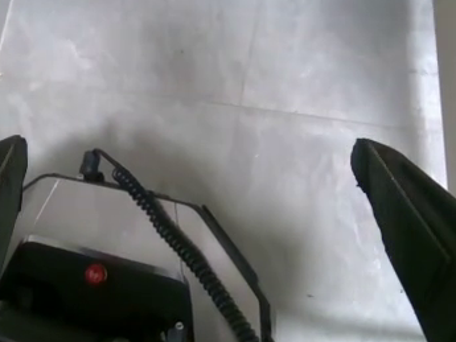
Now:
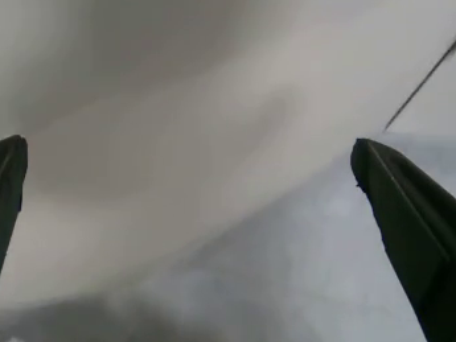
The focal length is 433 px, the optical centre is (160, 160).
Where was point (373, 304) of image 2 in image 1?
[423, 122]
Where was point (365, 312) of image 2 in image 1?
[416, 129]
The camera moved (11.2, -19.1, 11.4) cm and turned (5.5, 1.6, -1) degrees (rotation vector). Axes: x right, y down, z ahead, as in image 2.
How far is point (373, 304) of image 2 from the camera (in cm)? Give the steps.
Same point in image 1: (423, 122)
Lens distortion: small
Corrected for the turn = (423, 122) rotated by (-5.5, -1.6, 1) degrees = (406, 168)
Parallax in y = 168 − 304 = -136 px
Pixels from centre = 168 − 160 = 8 px
Depth = (focal length × move down − pixels from centre × move ahead) / parallax = (433 × (-19.1) − 8 × 11.4) / (-136) = (-8270.3 − 91.2) / (-136) = -8361.5 / (-136) = 61.5 cm
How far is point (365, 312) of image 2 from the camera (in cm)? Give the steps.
Same point in image 1: (416, 129)
Lens distortion: small
Corrected for the turn = (416, 129) rotated by (-5.5, -1.6, 1) degrees = (400, 175)
Parallax in y = 175 − 312 = -137 px
Pixels from centre = 175 − 160 = 15 px
Depth = (focal length × move down − pixels from centre × move ahead) / parallax = (433 × (-19.1) − 15 × 11.4) / (-137) = (-8270.3 − 171) / (-137) = -8441.3 / (-137) = 61.6 cm
